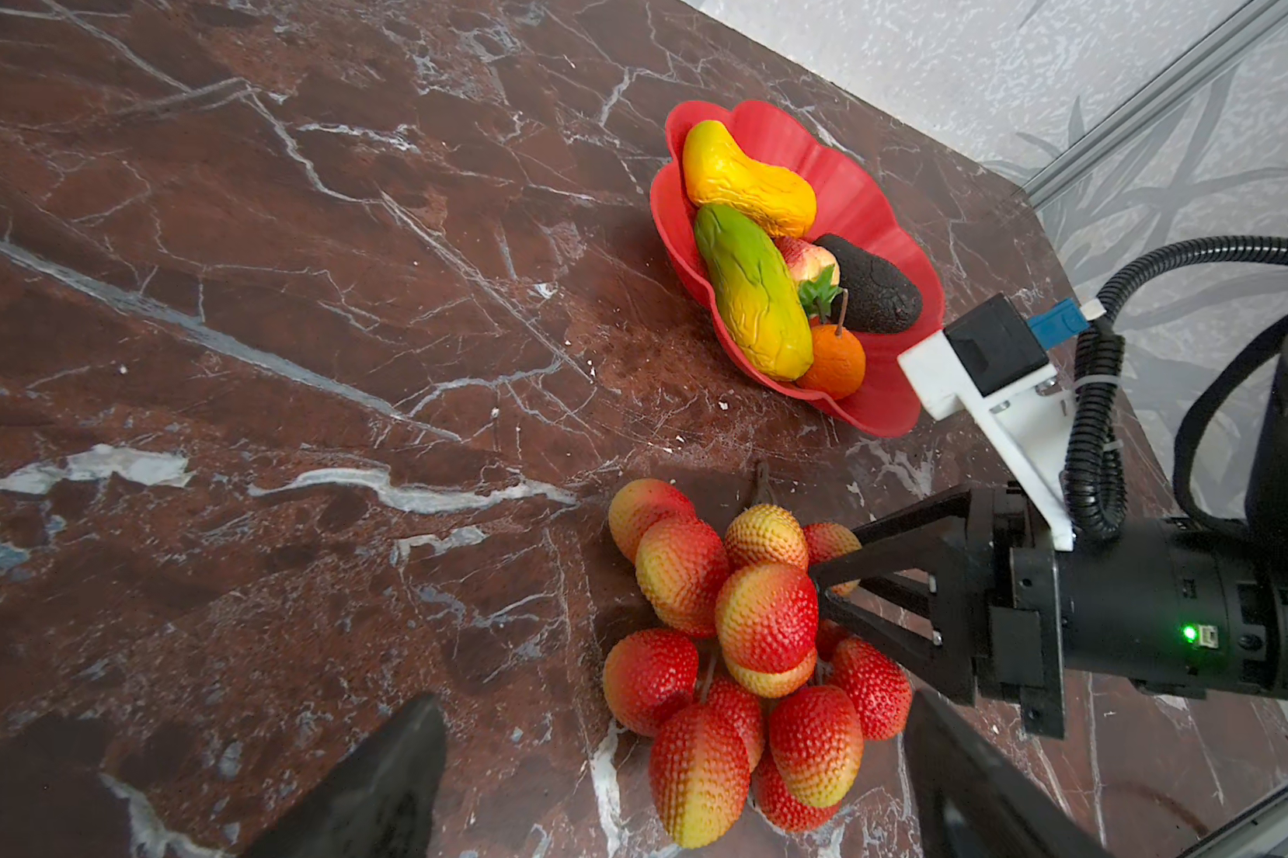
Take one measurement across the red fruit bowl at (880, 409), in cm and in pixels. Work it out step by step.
Physical size ≈ 24.7 cm
Edge pixels: (686, 102), (912, 427)
Size in the image = √((912 - 686)² + (427 - 102)²) = 396 px
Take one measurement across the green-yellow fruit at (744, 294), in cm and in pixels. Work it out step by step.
Physical size ≈ 4.8 cm
Edge pixels: (717, 305), (789, 277)
Size in the image = √((789 - 717)² + (305 - 277)²) = 77 px
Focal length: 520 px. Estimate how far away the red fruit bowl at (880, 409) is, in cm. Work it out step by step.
Depth = focal length × physical size / size in the image = 520 × 24.7 / 396 = 32.4 cm
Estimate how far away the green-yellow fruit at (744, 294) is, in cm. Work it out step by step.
Depth = focal length × physical size / size in the image = 520 × 4.8 / 77 = 32.4 cm
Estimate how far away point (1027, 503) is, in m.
0.221
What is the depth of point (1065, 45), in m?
0.635
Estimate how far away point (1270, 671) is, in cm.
17.0
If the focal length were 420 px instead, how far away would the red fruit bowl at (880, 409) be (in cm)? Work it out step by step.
Depth = focal length × physical size / size in the image = 420 × 24.7 / 396 = 26.2 cm
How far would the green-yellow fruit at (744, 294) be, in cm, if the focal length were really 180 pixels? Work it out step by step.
Depth = focal length × physical size / size in the image = 180 × 4.8 / 77 = 11.2 cm
